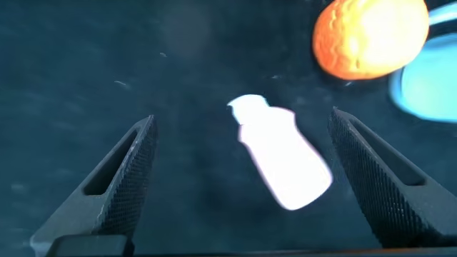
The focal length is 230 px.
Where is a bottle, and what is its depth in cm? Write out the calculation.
Location: (295, 174)
Edges: (245, 95), (312, 200)
Span in the image = √((312 − 245)² + (200 − 95)²) = 125 px
True span ≈ 11.4 cm
Distance from the camera = focal length × true span / span in the image = 230 × 11.4 / 125 = 21.0 cm
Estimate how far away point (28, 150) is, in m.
0.20
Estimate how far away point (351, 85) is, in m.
0.23
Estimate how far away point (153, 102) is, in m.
0.21
